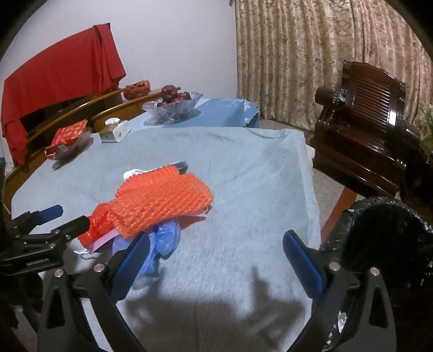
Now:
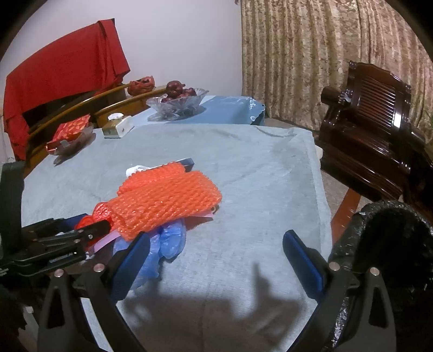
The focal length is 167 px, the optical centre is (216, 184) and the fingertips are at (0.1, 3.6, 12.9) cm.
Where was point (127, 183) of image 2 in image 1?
[125, 186]
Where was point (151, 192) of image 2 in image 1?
[148, 193]
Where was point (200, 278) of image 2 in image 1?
[194, 273]
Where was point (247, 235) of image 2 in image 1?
[238, 233]
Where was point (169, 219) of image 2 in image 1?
[163, 218]
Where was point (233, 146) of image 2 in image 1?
[226, 148]
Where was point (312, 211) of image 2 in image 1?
[301, 209]
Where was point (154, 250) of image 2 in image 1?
[151, 248]
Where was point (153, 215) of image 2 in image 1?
[149, 214]
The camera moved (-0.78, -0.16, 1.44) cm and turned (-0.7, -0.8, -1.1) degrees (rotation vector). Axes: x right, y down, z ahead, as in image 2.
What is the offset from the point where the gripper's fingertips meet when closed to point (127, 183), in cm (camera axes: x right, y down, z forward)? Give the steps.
Match in image 1: (125, 186)
Lens distortion: too large to triangulate
Depth by eye ≈ 23.3 cm
Right of the camera ≈ -13.8 cm
Down from the camera ≈ -0.2 cm
Offset = (right, down, depth) - fingertips = (-13.8, -0.2, 23.3) - (0.1, 3.6, 12.9) = (-13.9, -3.8, 10.4) cm
Between the fingers? no
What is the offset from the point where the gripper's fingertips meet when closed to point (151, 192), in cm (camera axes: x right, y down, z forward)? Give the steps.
Match in image 1: (148, 193)
Lens distortion: small
Corrected for the turn = (148, 193) rotated by (0.7, 0.8, 1.1) degrees = (151, 190)
Shift in y = 190 - 192 = -2 px, too small to triangulate
Depth by eye ≈ 16.6 cm
Right of the camera ≈ -6.8 cm
Down from the camera ≈ 0.8 cm
Offset = (right, down, depth) - fingertips = (-6.8, 0.8, 16.6) - (0.1, 3.6, 12.9) = (-6.9, -2.8, 3.7) cm
Between the fingers? no
